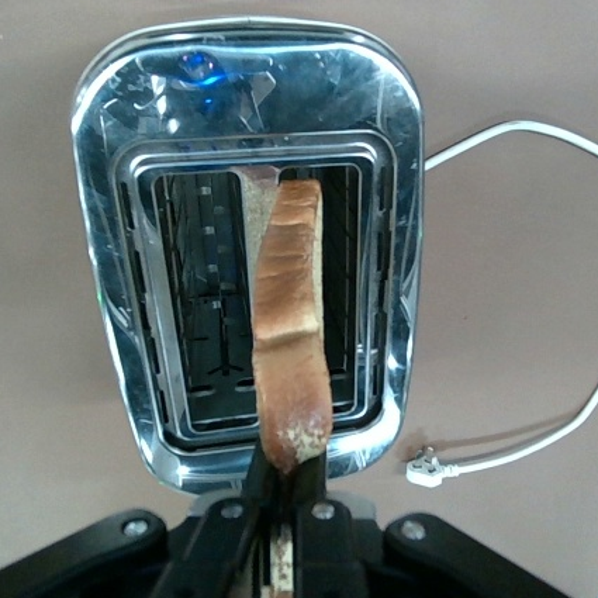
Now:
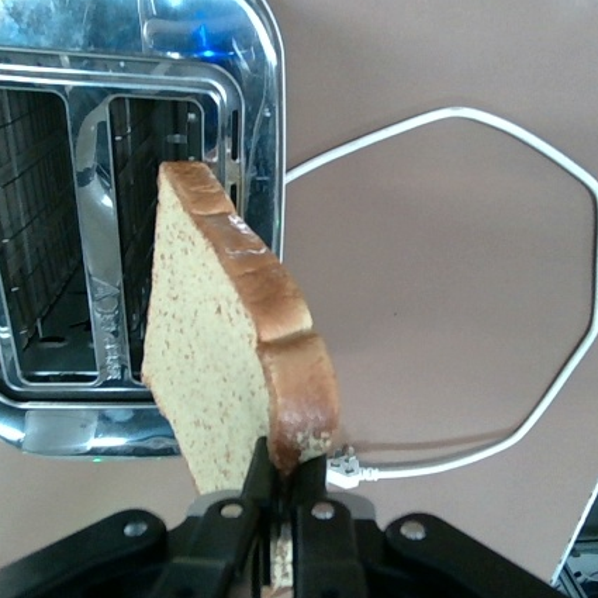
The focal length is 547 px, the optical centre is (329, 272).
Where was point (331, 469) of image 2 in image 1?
[413, 470]
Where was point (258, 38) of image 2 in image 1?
[410, 102]
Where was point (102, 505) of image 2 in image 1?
hidden
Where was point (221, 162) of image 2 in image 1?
[371, 214]
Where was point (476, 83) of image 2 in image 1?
[530, 96]
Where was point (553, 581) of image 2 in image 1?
out of view
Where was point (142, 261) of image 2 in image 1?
hidden
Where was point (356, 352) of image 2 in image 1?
[431, 358]
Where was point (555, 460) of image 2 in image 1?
out of view
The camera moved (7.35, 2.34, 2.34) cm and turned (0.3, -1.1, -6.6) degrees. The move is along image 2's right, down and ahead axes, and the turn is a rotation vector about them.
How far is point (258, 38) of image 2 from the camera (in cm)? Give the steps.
In image 1: (410, 102)
Lens distortion: small
With the camera's turn undone = (410, 102) rotated by (-0.3, 1.1, 6.6) degrees = (440, 116)
Parallax in x = 440 - 258 = 182 px
Pixels from centre = 440 - 329 = 111 px
Depth = (focal length * move right - pixels from centre * move ahead) / parallax = (547 * 7.35 - 111 * 2.34) / 182 = (4020.45 - 259.74) / 182 = 3760.71 / 182 = 20.7 cm
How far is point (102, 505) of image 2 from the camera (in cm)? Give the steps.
In image 1: hidden, so can't triangulate
Estimated depth ~ 55.0 cm
